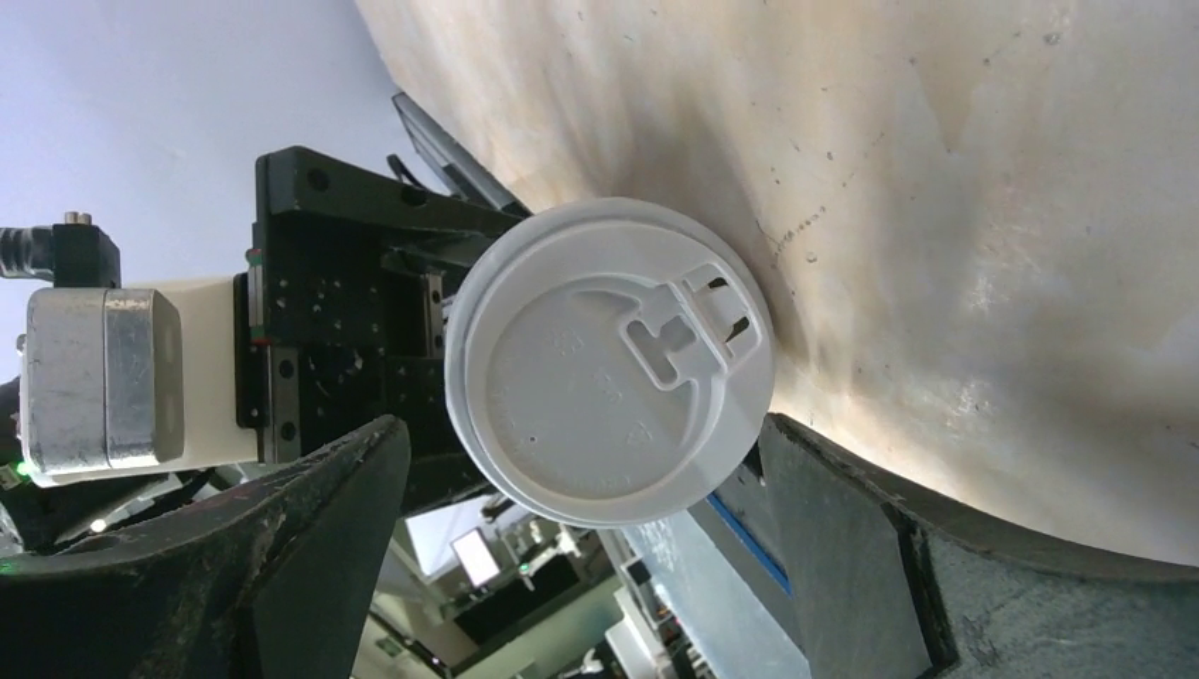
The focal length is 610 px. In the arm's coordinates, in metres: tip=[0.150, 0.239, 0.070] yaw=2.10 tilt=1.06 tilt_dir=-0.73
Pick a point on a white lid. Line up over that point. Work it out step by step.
White lid: at (610, 361)
Going straight down, the gripper lands at: (724, 349)
Error right in the picture ~ -0.012 m
Error up in the picture ~ -0.003 m
Picture right, in the arm's axes = (cos(yaw), sin(yaw)) = (cos(2.10), sin(2.10)) = (-0.505, 0.863)
Picture up, in the arm's axes = (-sin(yaw), cos(yaw)) = (-0.863, -0.505)
Move = error right * picture right + error up * picture up = -0.012 * (-0.505, 0.863) + (-0.003) * (-0.863, -0.505) = (0.009, -0.009) m
Goal = tip + move = (0.150, 0.239) + (0.009, -0.009) = (0.159, 0.230) m
Distance to move = sqrt(0.009**2 + (-0.009)**2) = 0.013 m
Lined up to begin with (within 0.02 m)? 0.013 < 0.02, so yes
